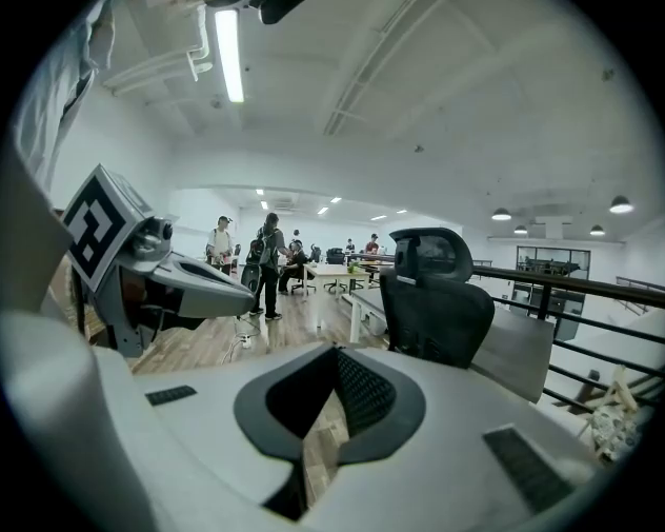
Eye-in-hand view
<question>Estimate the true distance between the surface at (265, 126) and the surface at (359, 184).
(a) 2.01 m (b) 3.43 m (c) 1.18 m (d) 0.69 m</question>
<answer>a</answer>
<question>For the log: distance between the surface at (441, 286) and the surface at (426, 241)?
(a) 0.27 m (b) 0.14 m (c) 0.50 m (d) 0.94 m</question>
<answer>b</answer>
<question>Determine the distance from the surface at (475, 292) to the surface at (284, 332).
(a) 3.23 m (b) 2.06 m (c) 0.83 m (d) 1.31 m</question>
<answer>b</answer>
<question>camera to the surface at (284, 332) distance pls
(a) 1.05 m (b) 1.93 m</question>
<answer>b</answer>
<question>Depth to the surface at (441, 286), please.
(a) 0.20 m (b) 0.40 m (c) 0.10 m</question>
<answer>b</answer>
